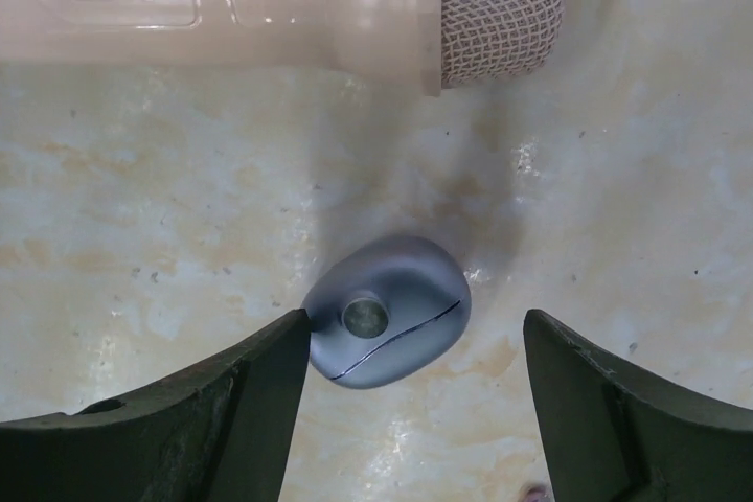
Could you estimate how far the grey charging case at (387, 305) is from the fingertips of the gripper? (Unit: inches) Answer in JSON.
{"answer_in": 0.6}
